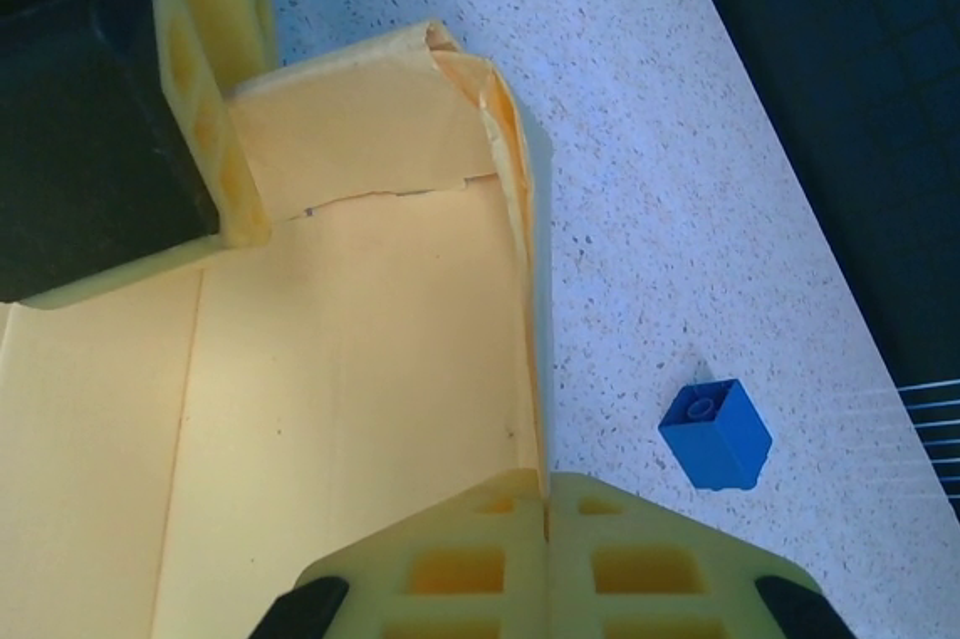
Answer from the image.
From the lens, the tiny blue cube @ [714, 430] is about 0.29 metres away.
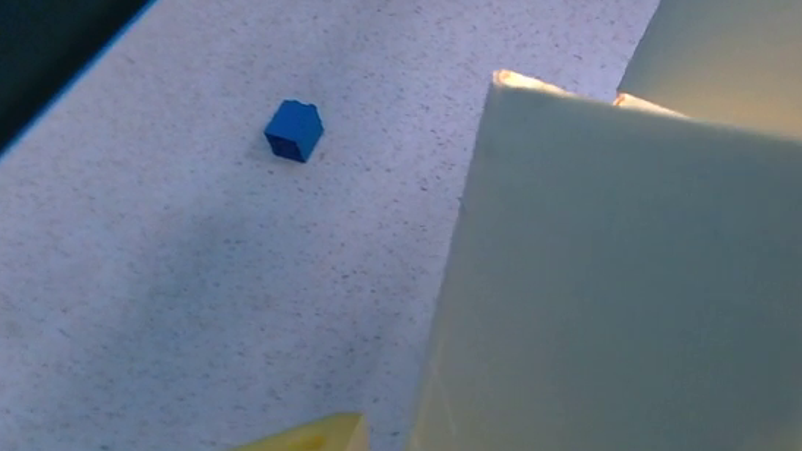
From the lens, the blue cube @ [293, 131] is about 0.47 metres away.
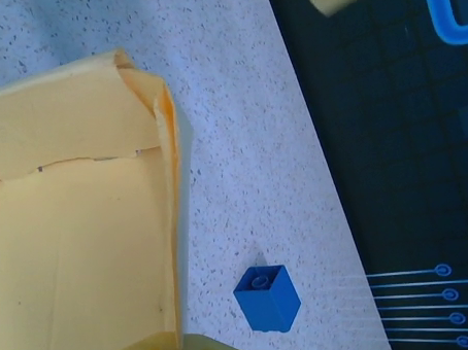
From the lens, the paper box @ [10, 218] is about 0.15 metres away.
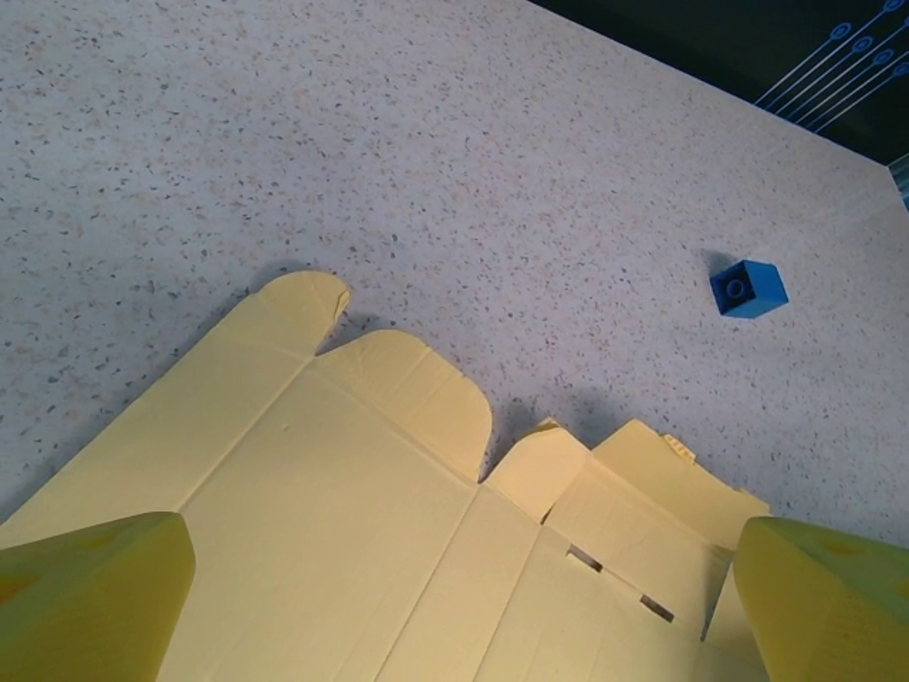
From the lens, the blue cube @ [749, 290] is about 0.40 metres away.
